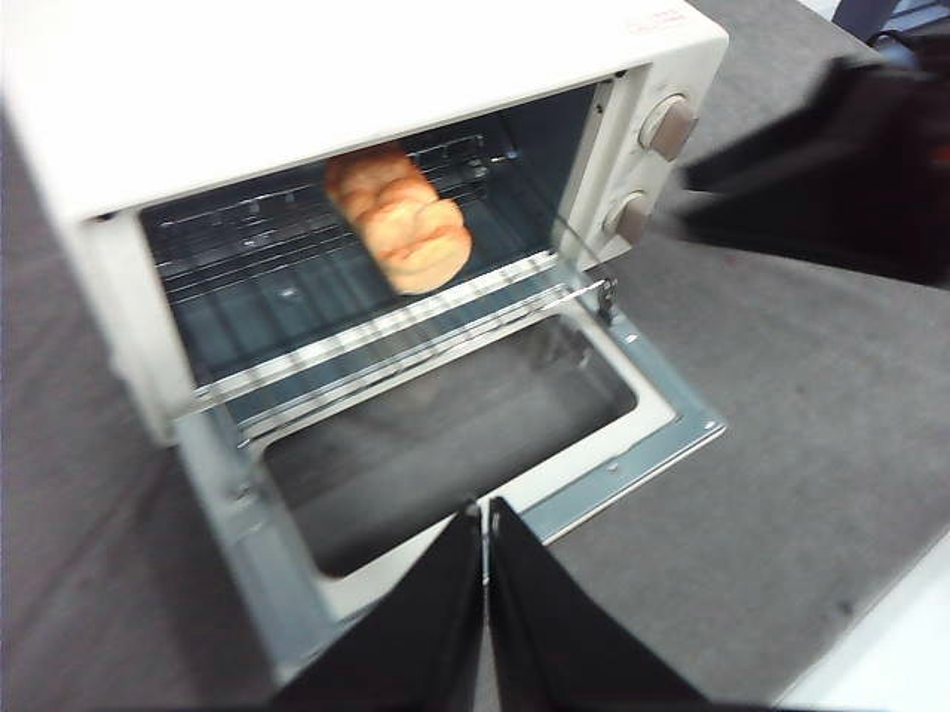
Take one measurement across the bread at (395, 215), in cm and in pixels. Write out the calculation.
Real span ≈ 5.3 cm
Edges: (360, 240), (434, 188)
Span in pixels = √((434 - 360)² + (240 - 188)²) = 90 px
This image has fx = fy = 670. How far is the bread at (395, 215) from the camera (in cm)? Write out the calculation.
Distance = focal length × real span / span in pixels = 670 × 5.3 / 90 = 39.5 cm
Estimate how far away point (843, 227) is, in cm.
21.8
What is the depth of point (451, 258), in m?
0.405
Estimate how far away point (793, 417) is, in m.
0.496
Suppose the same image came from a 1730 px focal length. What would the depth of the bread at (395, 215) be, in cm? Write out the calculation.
Distance = focal length × real span / span in pixels = 1730 × 5.3 / 90 = 101.9 cm
